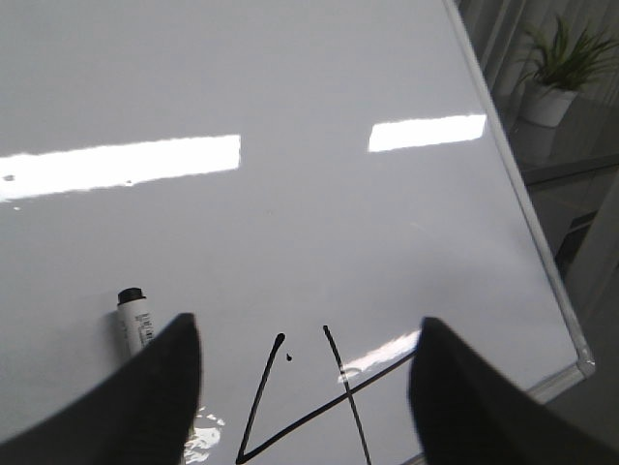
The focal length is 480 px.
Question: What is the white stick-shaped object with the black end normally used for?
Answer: Writing or drawing

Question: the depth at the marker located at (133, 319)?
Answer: 27.8 cm

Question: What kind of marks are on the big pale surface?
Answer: Thin black lines

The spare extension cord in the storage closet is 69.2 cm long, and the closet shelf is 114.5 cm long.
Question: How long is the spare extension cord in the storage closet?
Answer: The spare extension cord is 69.2 cm long.

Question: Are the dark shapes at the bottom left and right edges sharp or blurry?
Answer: Blurry

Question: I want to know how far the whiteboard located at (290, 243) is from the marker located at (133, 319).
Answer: 13.1 cm

